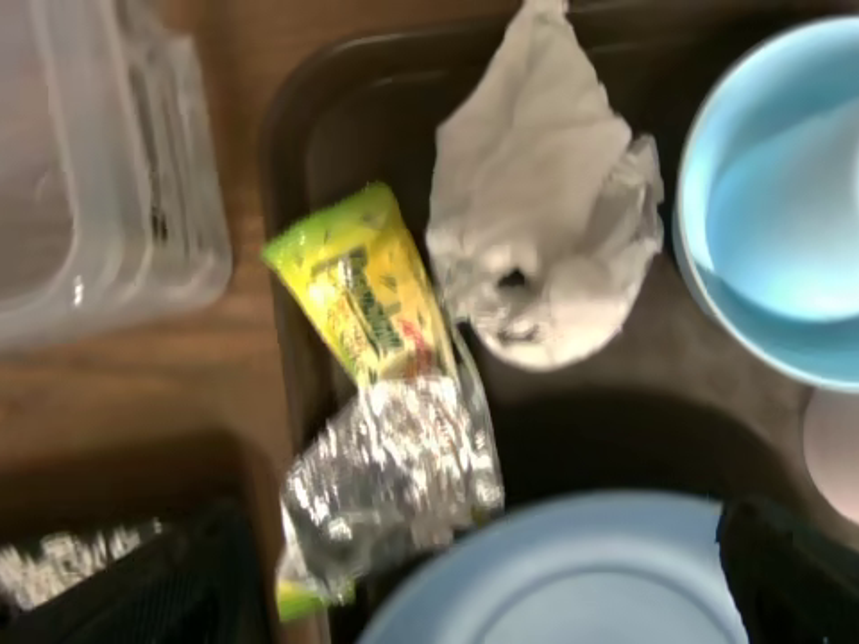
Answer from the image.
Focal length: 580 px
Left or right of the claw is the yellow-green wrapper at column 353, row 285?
left
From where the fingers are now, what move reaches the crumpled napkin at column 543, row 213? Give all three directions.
0.021 meters right, 0.018 meters up and 0.126 meters forward from the fingertips.
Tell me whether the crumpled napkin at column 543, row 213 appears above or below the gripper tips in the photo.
The crumpled napkin at column 543, row 213 appears above the gripper tips in the photo.
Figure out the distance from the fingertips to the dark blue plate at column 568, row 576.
Approximately 0.152 meters.
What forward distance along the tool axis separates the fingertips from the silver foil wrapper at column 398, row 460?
Roughly 0.101 meters.
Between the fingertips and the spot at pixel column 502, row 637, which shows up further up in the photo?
The fingertips are further up in the photo.
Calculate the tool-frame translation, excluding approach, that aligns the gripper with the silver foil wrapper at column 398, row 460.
The alignment correction needed for the silver foil wrapper at column 398, row 460 in the end effector's frame is 0.031 meters left and 0.068 meters down.
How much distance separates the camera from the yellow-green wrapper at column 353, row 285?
I'd say 0.213 meters.
